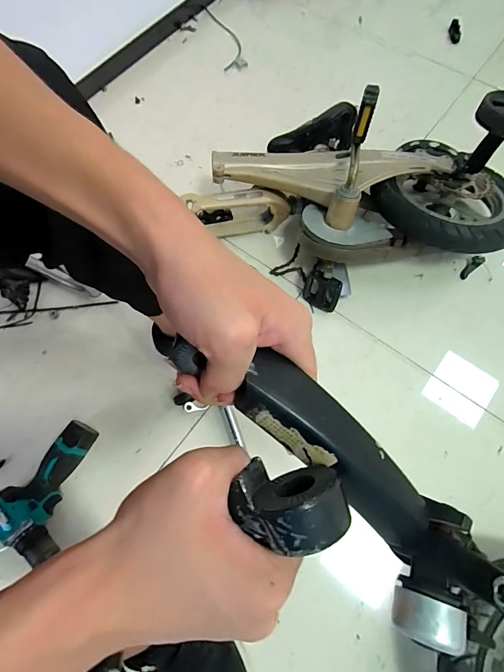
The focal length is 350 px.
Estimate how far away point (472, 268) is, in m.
0.72
